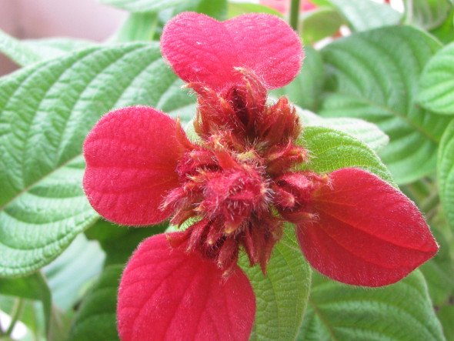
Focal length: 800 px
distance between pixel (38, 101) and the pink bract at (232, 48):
10.9 centimeters
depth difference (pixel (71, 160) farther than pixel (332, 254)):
8.7 centimeters
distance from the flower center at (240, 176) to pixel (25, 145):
14.0 centimeters
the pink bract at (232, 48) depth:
27.3 centimeters
